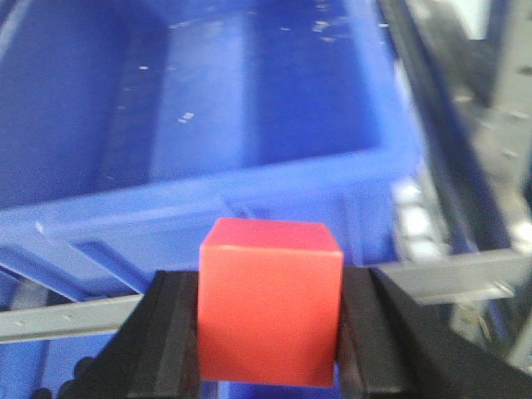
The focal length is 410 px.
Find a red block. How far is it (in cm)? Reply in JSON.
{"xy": [268, 299], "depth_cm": 9.9}
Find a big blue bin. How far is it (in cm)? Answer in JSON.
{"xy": [158, 118], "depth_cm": 54.6}
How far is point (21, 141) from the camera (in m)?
0.39
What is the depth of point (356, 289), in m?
0.10
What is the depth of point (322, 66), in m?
0.53
